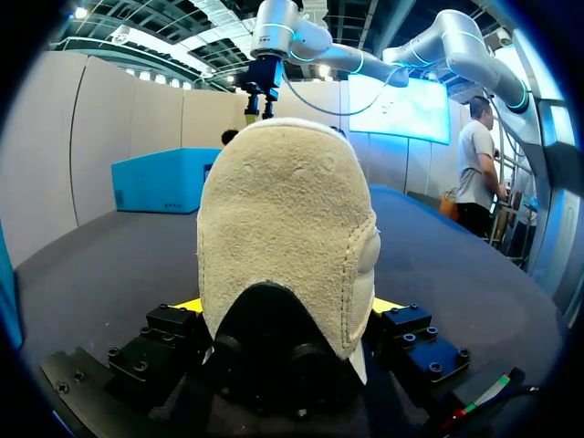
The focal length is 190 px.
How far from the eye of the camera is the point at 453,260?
198 millimetres

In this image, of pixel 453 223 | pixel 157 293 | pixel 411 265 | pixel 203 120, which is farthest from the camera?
pixel 203 120

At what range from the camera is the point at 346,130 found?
6.171ft

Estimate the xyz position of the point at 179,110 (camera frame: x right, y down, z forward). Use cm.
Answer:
(-137.4, -139.5, 180.7)

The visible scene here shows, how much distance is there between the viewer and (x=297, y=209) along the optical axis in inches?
2.47

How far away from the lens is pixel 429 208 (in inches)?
19.15

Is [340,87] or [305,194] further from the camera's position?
[340,87]

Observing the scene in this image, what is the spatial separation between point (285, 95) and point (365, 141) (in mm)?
1162

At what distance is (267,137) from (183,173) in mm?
360

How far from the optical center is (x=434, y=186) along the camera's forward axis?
1.60 metres

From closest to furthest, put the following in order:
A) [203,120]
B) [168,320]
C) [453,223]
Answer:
[168,320] → [453,223] → [203,120]

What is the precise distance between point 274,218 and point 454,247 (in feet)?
1.08

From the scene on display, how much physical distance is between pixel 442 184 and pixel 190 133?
302.0cm

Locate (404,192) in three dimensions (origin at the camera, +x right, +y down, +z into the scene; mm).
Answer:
(1280, -349, 1869)

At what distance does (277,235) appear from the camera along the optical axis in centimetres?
6.2

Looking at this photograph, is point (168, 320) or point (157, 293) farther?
point (157, 293)

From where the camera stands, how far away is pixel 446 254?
21.6 centimetres

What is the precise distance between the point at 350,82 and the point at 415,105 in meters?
0.70

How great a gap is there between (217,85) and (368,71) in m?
5.03

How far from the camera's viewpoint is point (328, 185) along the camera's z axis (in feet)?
0.21

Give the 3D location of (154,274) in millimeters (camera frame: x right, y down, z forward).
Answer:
(-147, 55, 167)

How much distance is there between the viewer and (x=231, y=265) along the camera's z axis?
0.06 m

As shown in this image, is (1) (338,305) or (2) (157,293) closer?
(1) (338,305)
